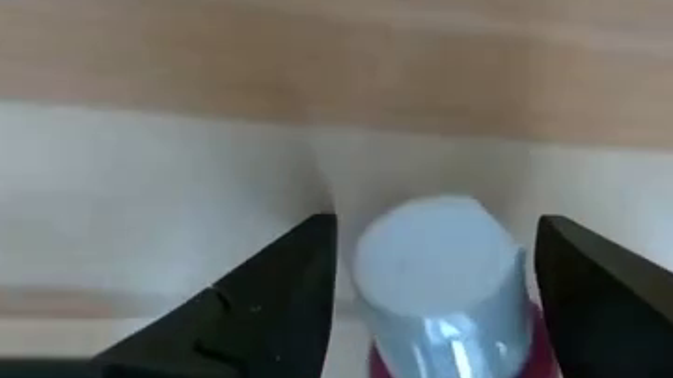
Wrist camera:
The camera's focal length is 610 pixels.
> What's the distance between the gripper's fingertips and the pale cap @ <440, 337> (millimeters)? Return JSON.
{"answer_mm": 27}
